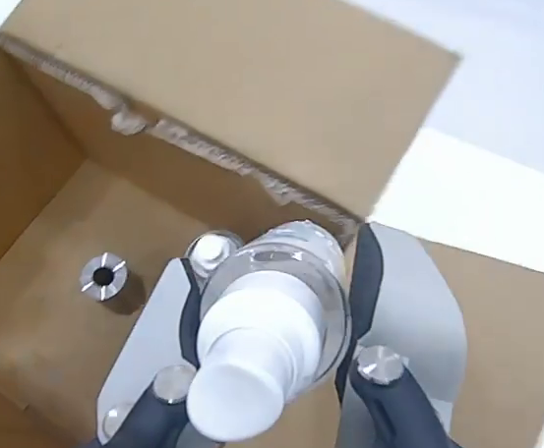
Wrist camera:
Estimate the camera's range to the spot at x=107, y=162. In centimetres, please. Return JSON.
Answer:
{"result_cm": 45.1}
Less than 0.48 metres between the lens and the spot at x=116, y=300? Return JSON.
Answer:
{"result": true}
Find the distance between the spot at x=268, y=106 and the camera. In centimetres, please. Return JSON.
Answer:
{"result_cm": 29.4}
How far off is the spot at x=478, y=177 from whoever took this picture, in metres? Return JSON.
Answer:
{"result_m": 0.449}
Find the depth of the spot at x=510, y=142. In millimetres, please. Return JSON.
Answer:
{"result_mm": 1220}
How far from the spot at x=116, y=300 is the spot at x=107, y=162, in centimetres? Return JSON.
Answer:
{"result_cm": 13.9}
